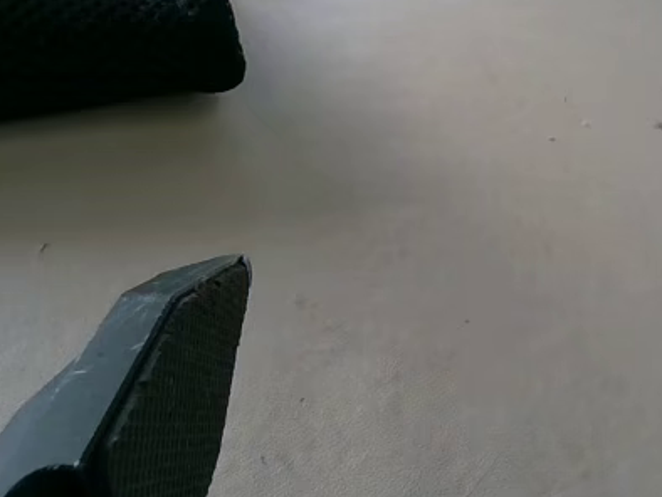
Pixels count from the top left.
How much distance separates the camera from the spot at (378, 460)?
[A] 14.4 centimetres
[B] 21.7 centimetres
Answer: [A] 14.4 centimetres
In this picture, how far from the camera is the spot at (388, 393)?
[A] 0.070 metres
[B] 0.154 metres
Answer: [B] 0.154 metres
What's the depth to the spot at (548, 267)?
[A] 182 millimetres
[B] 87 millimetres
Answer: [A] 182 millimetres
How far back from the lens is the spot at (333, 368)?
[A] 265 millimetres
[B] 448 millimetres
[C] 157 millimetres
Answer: [C] 157 millimetres
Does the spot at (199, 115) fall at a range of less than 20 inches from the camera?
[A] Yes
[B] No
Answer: [A] Yes
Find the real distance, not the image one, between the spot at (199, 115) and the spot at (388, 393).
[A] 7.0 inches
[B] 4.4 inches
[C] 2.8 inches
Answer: [B] 4.4 inches
